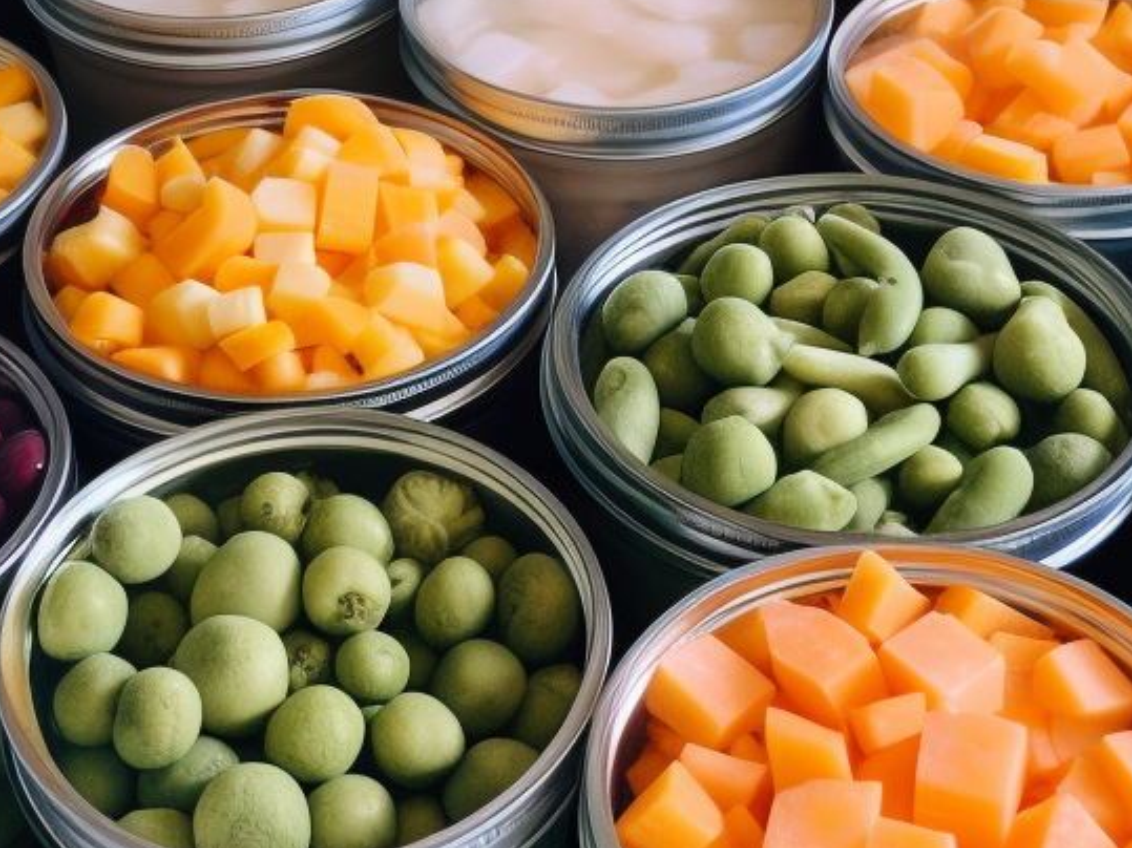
How do the spot at pixel [385, 179] and the spot at pixel [183, 804] compare, which is closer to the camera? Reply in plain English. Answer: The nearer one is the spot at pixel [183, 804].
32 centimetres — is the green pea pod at [881, 443] closer than that to the camera? Answer: No.
From the camera, how far is the spot at pixel [927, 504]? Reply in plain English. Answer: Depth: 54.3 centimetres.
